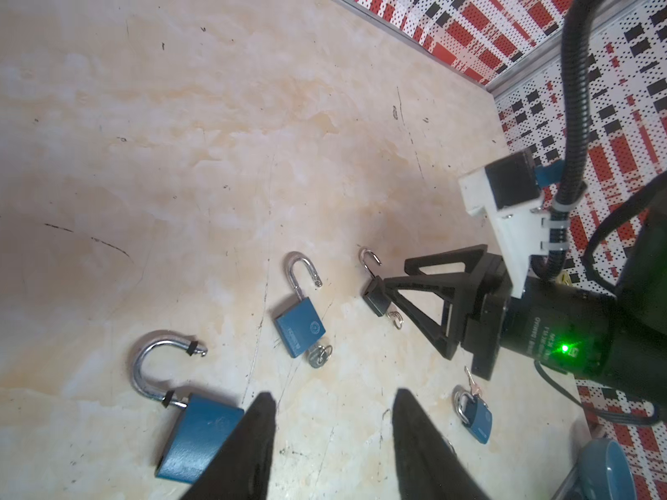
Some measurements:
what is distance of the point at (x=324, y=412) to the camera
roughly 9.8 inches
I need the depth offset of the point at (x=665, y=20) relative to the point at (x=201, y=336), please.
roughly 10.9 inches
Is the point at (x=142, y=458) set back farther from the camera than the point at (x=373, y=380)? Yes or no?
no
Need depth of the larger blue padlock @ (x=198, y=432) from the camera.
roughly 7.1 inches
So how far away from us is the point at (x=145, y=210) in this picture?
roughly 8.2 inches
